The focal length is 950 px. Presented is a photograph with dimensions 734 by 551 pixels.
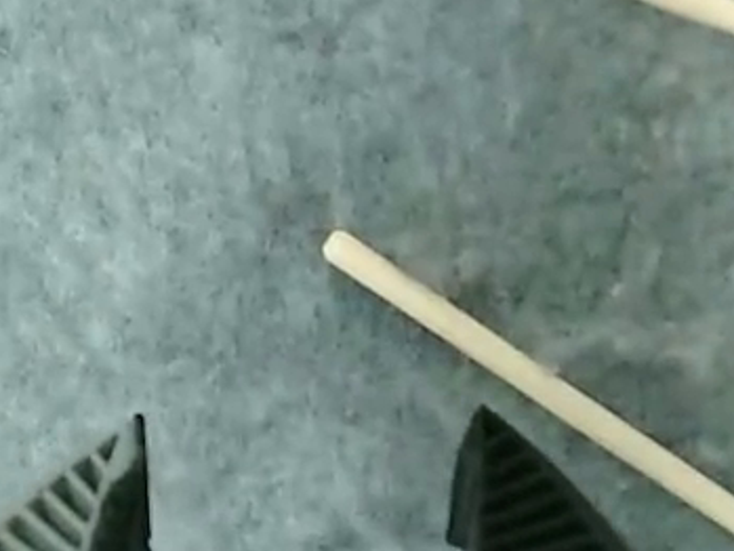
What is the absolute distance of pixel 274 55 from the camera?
0.539ft

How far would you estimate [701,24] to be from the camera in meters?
0.171

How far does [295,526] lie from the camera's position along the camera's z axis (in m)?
0.170

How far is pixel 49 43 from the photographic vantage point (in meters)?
0.160

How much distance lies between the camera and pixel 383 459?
0.559 feet

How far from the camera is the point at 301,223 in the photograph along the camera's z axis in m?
0.166

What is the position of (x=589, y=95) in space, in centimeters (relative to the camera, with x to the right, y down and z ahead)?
(3.8, -3.0, 17.0)

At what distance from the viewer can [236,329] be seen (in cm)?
16.6

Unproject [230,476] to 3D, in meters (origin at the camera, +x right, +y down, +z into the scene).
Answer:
(-0.024, 0.036, 0.168)

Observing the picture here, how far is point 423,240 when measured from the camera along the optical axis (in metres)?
0.169

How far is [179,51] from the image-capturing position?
0.533 ft

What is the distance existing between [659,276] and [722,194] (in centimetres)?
1.7

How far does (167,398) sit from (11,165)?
0.049 m

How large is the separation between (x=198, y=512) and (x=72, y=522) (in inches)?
2.59

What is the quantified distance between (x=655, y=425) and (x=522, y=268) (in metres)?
0.037

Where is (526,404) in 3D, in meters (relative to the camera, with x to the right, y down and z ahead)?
(0.028, 0.023, 0.173)

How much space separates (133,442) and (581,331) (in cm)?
8.6

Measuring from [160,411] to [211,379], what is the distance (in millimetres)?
11
